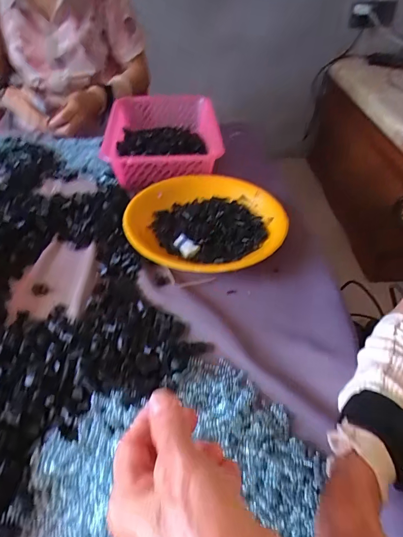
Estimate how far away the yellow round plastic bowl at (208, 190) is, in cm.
56.3
